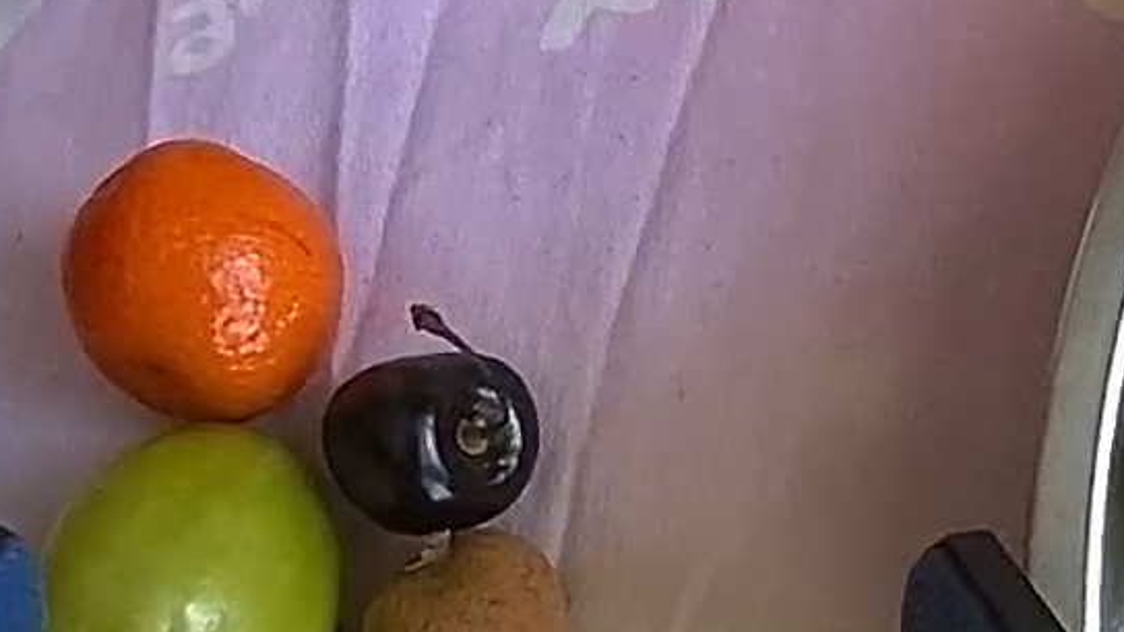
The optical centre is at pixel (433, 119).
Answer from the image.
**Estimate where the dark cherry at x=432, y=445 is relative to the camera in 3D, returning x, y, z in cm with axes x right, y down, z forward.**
-0.3, 3.1, 15.4

